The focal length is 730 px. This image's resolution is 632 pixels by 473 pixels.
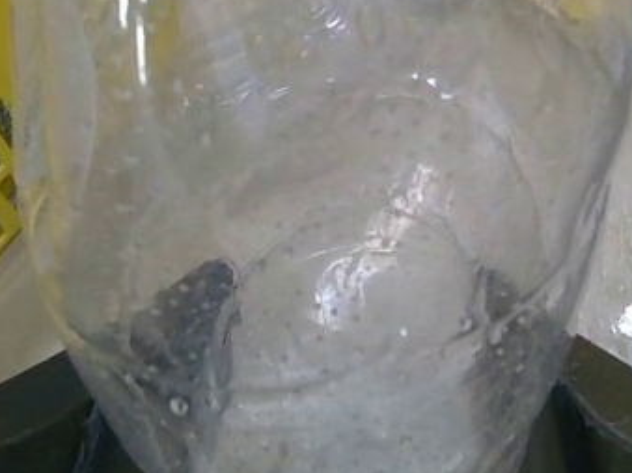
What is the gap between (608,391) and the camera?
0.083 m

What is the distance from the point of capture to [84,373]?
0.095 metres

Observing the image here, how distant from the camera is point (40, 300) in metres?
0.375

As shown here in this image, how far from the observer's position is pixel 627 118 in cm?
40.9

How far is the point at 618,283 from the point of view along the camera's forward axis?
0.374 meters

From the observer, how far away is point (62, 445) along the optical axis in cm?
7.5

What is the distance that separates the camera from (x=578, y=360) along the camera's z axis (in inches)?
3.69

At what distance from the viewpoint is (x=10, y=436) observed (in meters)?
0.072

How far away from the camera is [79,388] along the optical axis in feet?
0.299
